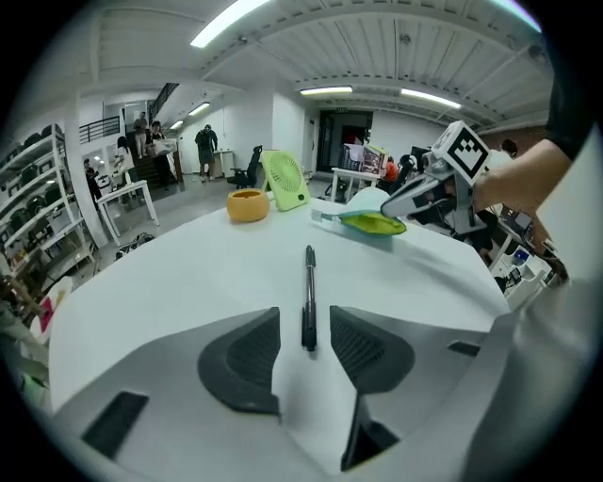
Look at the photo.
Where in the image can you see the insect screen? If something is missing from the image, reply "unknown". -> unknown
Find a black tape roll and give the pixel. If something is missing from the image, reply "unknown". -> unknown
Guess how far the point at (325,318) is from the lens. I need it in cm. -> 13.3cm.
